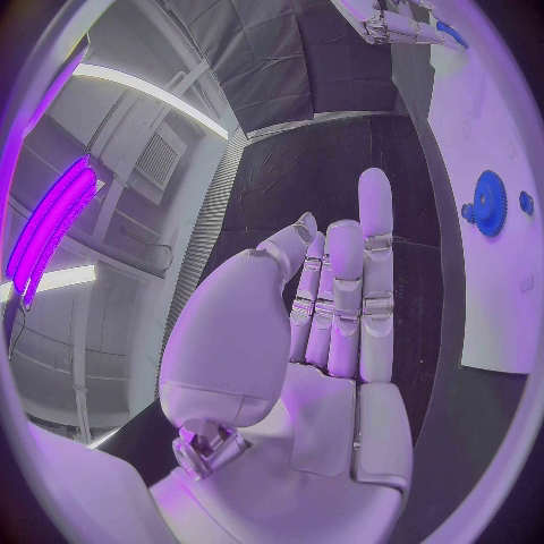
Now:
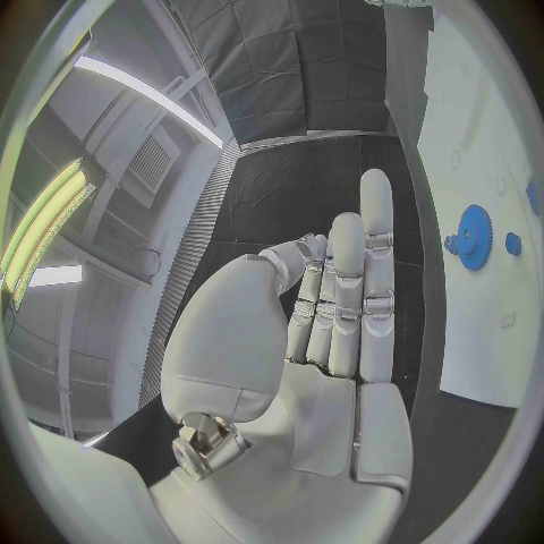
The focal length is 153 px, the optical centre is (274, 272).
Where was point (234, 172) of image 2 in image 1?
[241, 162]
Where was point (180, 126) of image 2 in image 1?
[185, 121]
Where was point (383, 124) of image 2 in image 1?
[391, 102]
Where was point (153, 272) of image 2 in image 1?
[165, 266]
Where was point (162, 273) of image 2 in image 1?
[174, 267]
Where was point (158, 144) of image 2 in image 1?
[163, 141]
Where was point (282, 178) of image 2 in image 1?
[291, 163]
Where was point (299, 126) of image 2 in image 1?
[306, 110]
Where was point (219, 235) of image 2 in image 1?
[229, 225]
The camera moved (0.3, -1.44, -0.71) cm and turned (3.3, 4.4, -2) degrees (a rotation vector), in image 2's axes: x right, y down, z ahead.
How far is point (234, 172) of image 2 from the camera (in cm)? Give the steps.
In image 1: (241, 162)
Lens distortion: too large to triangulate
Depth ≈ 129.4 cm
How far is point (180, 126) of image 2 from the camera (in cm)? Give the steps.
In image 1: (185, 121)
Lens distortion: too large to triangulate
Depth ≈ 165.5 cm
